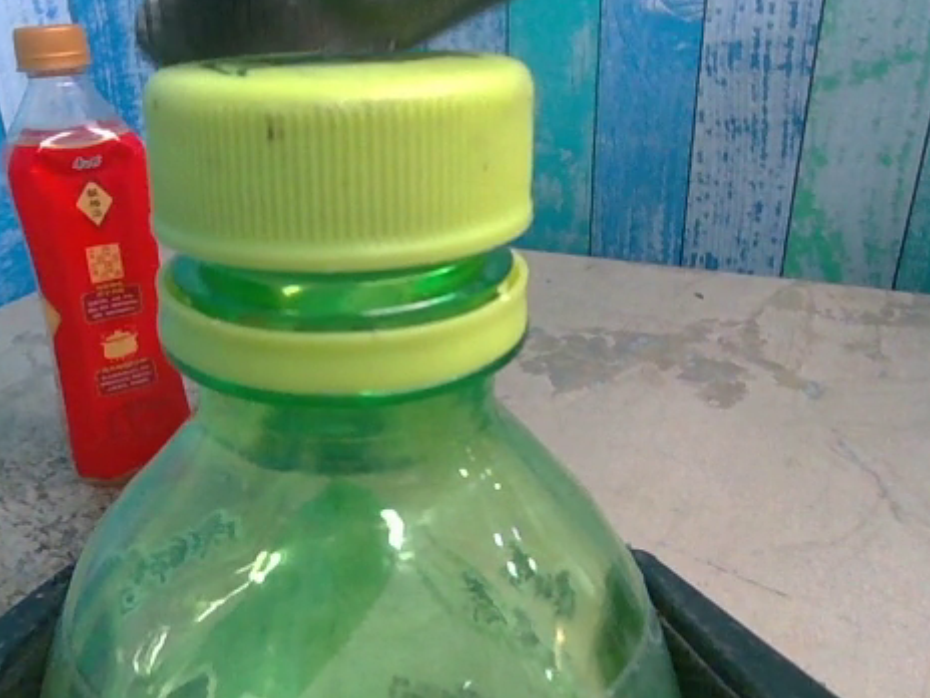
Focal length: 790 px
From the viewpoint of this photo, the orange cap at [51, 49] is 33 centimetres away.
Seen from the camera, the green bottle at [353, 596] lies at a depth of 6 centimetres.
Comparing the red bottle at [77, 163] with the yellow-green cap at [291, 163], the object at greater depth is the red bottle.
Lengthwise, the yellow-green cap at [291, 163] comes in at around 3 centimetres.
